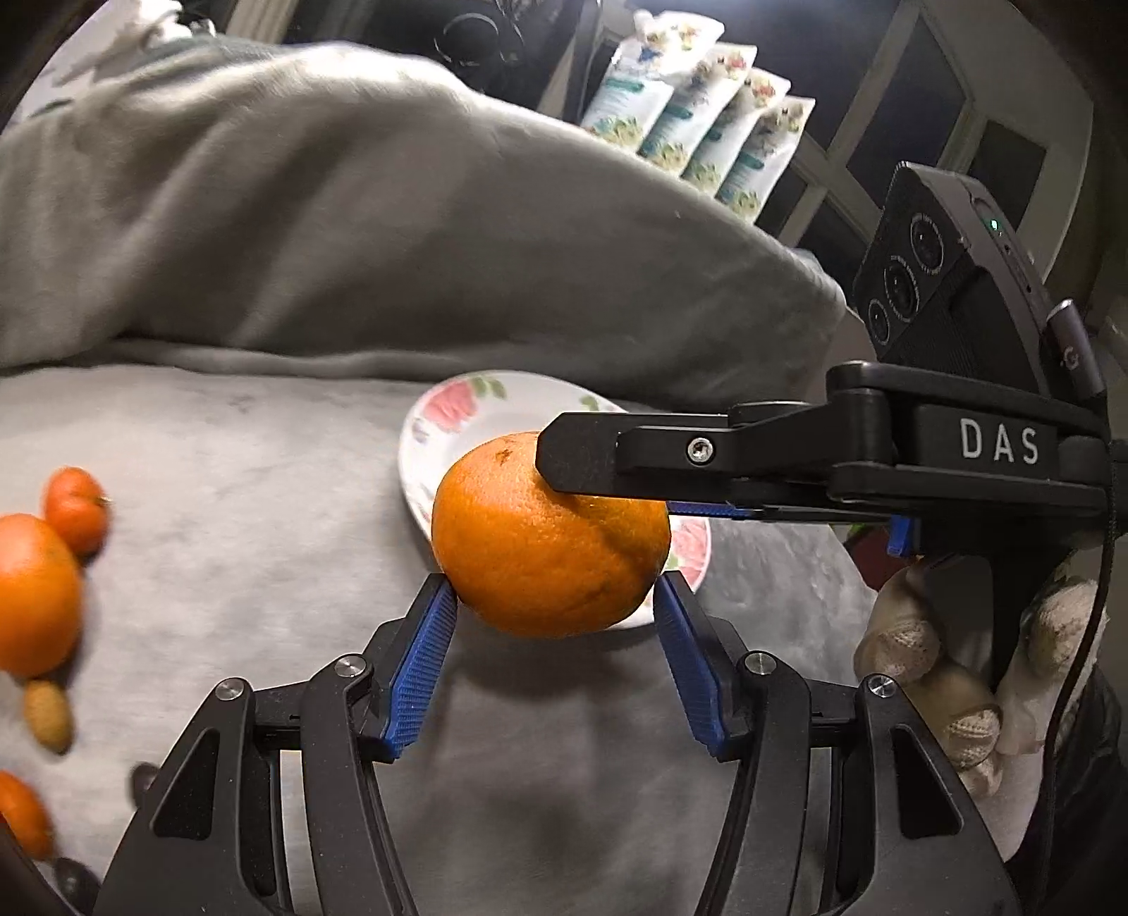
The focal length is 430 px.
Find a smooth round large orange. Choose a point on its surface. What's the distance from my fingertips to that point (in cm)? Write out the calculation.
Where the fingertips would meet: pixel (554, 581), depth ≈ 13.1 cm
Smooth round large orange: pixel (542, 561), depth ≈ 9.8 cm
Ahead = object depth - fingertip depth = 9.8 - 13.1 = -3.3 cm
Right of the fingertips ≈ -0.3 cm
Down from the fingertips ≈ -1.3 cm
Straight-line distance = sqrt(ahead^2 + right^2 + down^2) = sqrt((-3.3)^2 + (-0.3)^2 + (-1.3)^2) = 3.6 cm
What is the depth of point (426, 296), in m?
0.26
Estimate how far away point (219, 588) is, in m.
0.14
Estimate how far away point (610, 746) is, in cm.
16.0
